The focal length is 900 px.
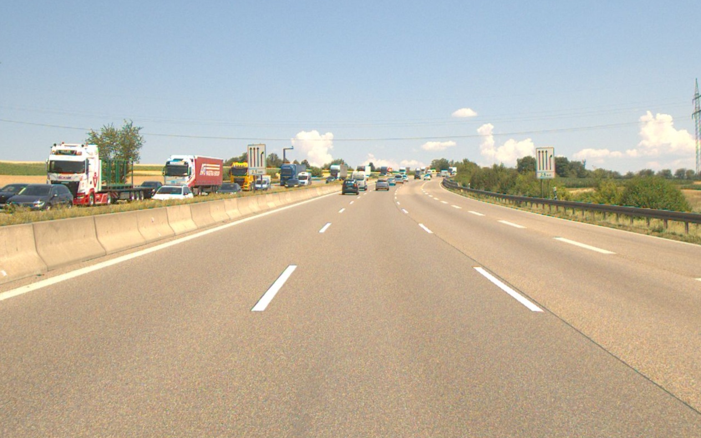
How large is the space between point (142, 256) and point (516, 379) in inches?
514

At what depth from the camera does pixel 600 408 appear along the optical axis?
20.9 ft

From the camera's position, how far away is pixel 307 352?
8.42 meters

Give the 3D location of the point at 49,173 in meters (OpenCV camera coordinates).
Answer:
(-18.82, -2.71, 56.48)

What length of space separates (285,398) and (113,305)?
5.57 metres

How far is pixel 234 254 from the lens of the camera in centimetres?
1955

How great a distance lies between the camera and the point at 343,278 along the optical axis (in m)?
15.0

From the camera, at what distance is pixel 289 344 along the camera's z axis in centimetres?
875

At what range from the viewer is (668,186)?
1730 inches

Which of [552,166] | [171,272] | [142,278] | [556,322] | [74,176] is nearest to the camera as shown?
[556,322]

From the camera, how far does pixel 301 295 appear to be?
41.2 feet

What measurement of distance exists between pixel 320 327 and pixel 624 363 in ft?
11.1

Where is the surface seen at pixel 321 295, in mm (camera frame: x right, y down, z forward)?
(-399, 1021, 12620)

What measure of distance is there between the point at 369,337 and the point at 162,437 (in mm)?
3840

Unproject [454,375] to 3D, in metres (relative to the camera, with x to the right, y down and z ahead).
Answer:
(0.86, 1.23, 7.43)

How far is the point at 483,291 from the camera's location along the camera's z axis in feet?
43.9

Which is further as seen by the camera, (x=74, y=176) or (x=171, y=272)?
(x=74, y=176)

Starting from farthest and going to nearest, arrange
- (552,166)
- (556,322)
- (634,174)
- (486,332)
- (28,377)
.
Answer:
(552,166)
(634,174)
(556,322)
(486,332)
(28,377)

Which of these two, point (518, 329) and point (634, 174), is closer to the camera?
point (518, 329)

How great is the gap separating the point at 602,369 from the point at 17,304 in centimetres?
752

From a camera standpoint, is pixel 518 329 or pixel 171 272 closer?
pixel 518 329

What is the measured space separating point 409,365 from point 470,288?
605 centimetres

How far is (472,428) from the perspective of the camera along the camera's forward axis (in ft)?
19.1
